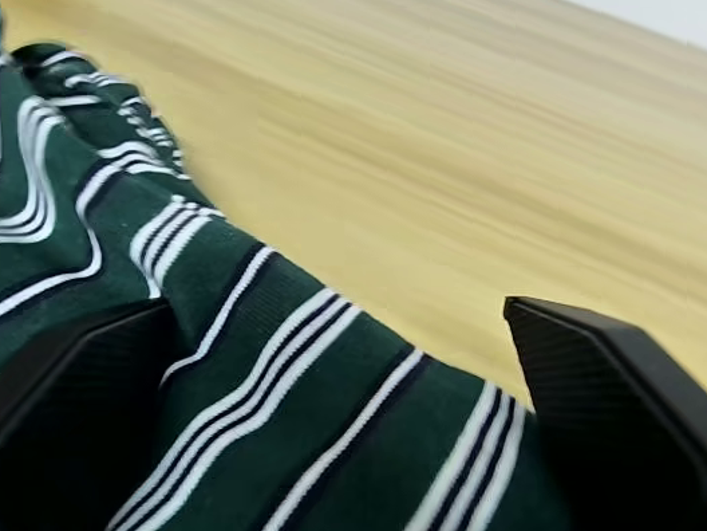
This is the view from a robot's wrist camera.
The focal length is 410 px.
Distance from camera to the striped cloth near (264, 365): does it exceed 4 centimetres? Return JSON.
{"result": true}
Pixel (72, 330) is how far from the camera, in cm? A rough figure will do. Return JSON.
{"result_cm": 7}
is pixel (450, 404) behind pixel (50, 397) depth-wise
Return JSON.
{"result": true}
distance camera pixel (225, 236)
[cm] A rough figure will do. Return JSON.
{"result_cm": 10}
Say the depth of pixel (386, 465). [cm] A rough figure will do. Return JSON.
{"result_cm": 8}
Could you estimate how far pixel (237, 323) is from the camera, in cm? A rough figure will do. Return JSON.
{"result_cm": 9}
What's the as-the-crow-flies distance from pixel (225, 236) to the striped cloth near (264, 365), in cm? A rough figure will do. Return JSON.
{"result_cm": 4}
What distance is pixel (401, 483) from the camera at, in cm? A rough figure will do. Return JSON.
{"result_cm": 7}
